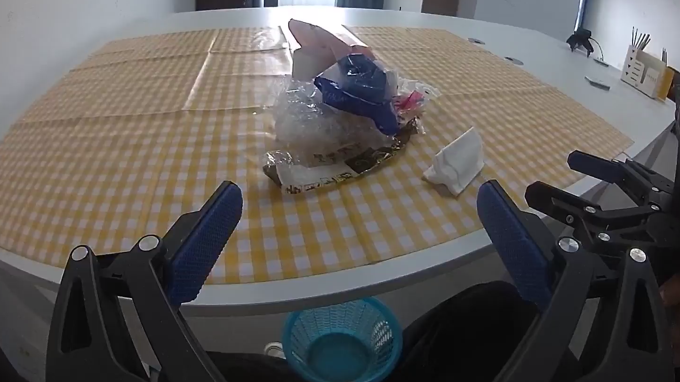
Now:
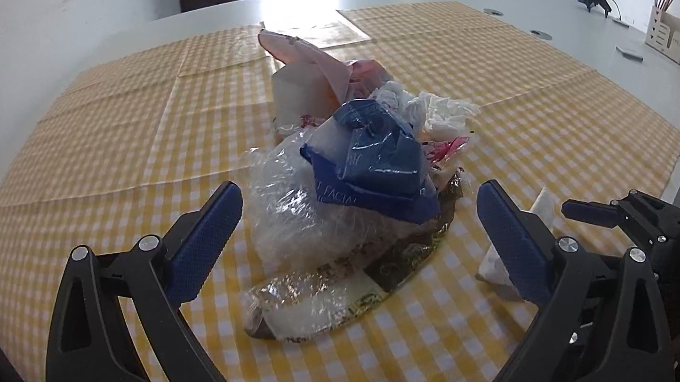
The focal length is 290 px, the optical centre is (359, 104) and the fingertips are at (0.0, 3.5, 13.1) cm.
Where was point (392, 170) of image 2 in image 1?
[369, 86]
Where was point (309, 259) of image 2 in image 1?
[310, 145]
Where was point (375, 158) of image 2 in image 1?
[360, 80]
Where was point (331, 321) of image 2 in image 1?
[319, 181]
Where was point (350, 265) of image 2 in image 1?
[335, 158]
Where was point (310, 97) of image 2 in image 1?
[321, 65]
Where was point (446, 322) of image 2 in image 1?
[398, 199]
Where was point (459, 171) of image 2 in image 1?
[416, 118]
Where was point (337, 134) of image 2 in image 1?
[339, 70]
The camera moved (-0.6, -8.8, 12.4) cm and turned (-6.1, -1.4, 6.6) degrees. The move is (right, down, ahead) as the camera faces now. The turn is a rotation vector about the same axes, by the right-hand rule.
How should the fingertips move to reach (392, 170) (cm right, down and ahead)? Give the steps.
In image 1: (369, 86)
Lens distortion: small
Without the rotation = (369, 86) rotated by (6.1, 1.4, -6.6) degrees = (372, 53)
Parallax in y = 53 - 170 = -117 px
Pixels from centre = 53 - 104 = -51 px
Depth = (focal length × move down - pixels from centre × move ahead) / parallax = (290 × (-8.8) - (-51) × 12.4) / (-117) = (-2552 - (-632.4)) / (-117) = -1919.6 / (-117) = 16.4 cm
Right of the camera ≈ 1.9 cm
Down from the camera ≈ 3.9 cm
From the fingertips = (right, down, depth) - fingertips = (1.9, 3.9, 16.4) - (0.0, 3.5, 13.1) = (1.9, 0.4, 3.3) cm
Between the fingers? no
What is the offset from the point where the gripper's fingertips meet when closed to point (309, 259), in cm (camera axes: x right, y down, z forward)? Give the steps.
In image 1: (310, 145)
Lens distortion: too large to triangulate
Estimated depth ≈ 17.3 cm
Right of the camera ≈ -3.4 cm
Down from the camera ≈ 10.5 cm
From the fingertips = (right, down, depth) - fingertips = (-3.4, 10.5, 17.3) - (0.0, 3.5, 13.1) = (-3.4, 7.0, 4.2) cm
Between the fingers? no
